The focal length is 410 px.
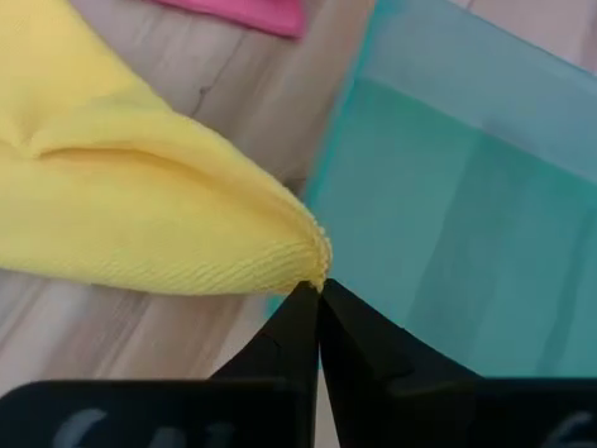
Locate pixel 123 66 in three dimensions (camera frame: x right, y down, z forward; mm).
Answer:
(-89, -80, 203)

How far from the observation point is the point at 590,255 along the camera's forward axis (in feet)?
0.92

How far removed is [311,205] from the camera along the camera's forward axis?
239 millimetres

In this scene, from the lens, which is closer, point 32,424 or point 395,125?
point 32,424

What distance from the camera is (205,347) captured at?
210mm

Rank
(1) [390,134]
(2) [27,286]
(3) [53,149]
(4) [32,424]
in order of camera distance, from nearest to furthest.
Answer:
(4) [32,424]
(3) [53,149]
(2) [27,286]
(1) [390,134]

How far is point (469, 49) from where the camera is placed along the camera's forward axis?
0.949 feet

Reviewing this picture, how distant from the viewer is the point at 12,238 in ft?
0.56

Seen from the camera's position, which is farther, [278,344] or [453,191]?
[453,191]

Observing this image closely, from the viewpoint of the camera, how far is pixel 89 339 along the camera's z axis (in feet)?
0.64

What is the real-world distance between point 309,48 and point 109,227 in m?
0.17

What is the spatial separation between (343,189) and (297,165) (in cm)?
3.1

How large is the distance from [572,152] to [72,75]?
307 mm

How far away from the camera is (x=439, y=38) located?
0.934 feet

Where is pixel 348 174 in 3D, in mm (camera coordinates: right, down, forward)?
(29, -30, 248)

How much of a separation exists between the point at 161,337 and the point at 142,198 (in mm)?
81

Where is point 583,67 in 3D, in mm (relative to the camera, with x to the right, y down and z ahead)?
(211, -116, 313)

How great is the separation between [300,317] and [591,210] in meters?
0.29

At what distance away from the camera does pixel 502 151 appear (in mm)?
280

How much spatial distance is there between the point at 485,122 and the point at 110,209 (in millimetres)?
241

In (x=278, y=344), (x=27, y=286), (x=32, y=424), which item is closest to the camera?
(x=32, y=424)

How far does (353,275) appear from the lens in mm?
237

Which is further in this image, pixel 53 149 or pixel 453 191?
pixel 453 191
